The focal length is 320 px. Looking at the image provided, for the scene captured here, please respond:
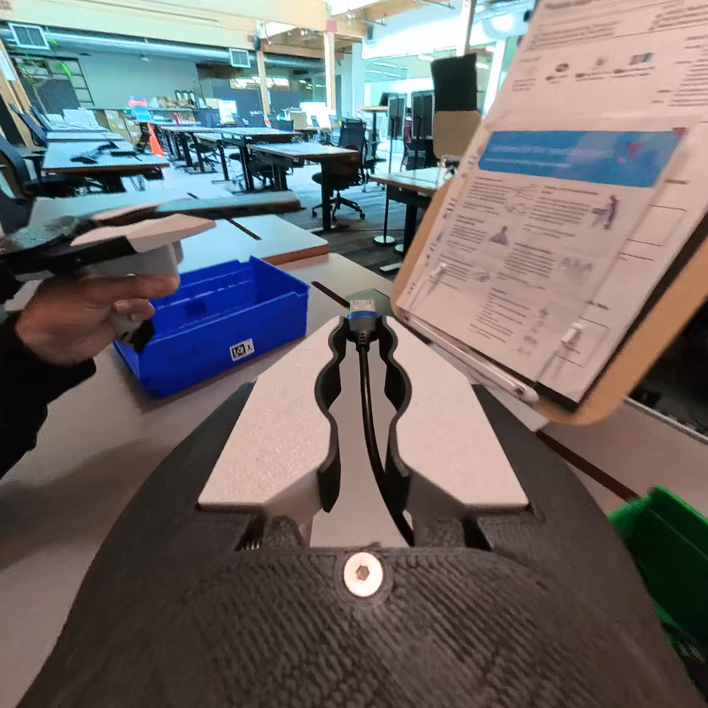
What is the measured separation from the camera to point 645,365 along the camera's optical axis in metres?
0.299

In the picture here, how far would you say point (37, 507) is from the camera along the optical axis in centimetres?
36.6

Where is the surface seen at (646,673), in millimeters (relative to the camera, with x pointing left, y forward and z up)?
(-39, 42, -42)

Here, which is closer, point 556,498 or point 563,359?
point 556,498

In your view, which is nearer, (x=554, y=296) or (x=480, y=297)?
(x=554, y=296)

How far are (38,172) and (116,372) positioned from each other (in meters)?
3.891

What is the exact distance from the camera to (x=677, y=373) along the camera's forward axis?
165.8cm

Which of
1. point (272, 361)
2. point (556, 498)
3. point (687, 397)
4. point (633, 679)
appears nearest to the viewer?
point (633, 679)

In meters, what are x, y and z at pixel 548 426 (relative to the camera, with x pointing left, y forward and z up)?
(-0.278, 0.454, -0.101)

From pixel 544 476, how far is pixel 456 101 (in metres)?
2.139

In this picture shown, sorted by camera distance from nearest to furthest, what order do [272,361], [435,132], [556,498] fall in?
1. [556,498]
2. [272,361]
3. [435,132]

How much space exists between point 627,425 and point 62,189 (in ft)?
12.968

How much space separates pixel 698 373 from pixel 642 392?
22.07 inches

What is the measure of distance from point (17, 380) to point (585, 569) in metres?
0.393

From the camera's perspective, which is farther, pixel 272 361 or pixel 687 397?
pixel 687 397

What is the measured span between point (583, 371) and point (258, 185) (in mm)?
5612

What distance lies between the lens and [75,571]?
0.317 metres

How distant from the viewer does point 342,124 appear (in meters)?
3.886

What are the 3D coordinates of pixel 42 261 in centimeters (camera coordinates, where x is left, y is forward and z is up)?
(22.5, 24.0, 6.8)

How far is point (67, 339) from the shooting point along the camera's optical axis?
0.928ft

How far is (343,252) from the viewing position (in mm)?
3081

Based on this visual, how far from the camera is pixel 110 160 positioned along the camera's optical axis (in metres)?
2.485

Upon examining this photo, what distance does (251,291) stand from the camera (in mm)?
725
